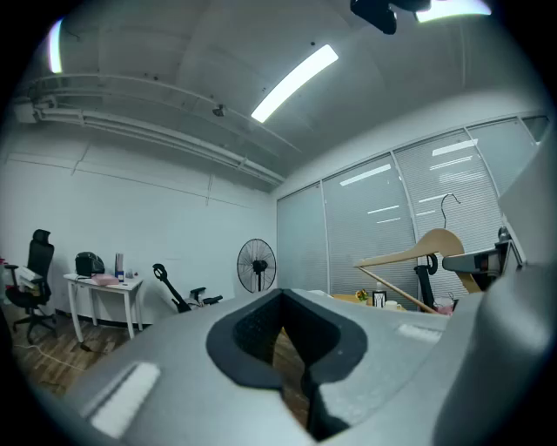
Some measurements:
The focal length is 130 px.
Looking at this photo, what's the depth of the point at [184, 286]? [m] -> 1.528 metres
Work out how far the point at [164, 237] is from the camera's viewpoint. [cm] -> 148.3 centimetres
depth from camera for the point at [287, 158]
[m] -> 2.538 metres
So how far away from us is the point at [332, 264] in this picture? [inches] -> 63.7 inches
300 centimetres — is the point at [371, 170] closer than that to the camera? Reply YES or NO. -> YES
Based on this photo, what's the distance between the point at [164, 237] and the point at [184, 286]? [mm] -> 744 millimetres
